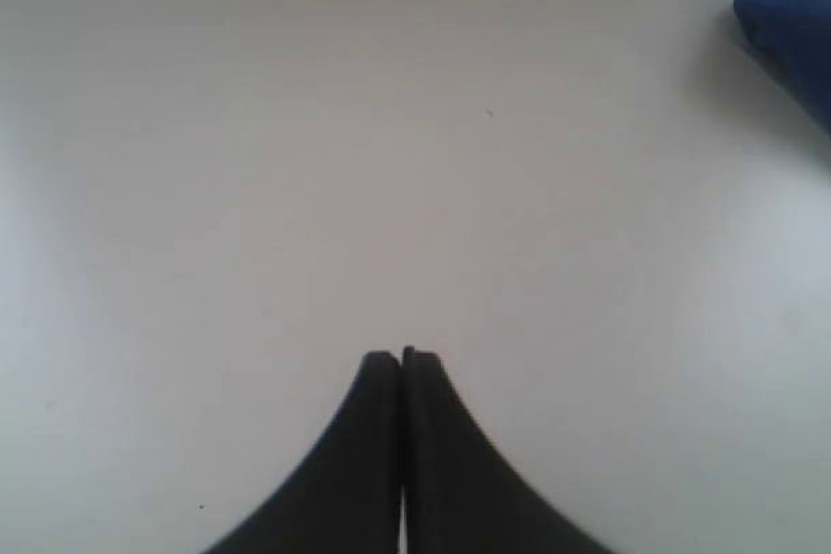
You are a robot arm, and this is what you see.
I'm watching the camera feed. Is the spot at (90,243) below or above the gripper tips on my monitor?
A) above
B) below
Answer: A)
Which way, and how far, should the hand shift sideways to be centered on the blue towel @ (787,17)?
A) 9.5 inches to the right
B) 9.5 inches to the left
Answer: A)
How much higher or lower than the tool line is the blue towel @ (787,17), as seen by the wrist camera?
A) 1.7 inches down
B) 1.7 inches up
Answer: B)
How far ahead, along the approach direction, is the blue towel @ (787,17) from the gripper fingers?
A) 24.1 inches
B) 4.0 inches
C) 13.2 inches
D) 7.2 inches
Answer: C)
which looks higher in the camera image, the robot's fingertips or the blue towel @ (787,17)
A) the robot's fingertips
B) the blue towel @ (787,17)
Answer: B)
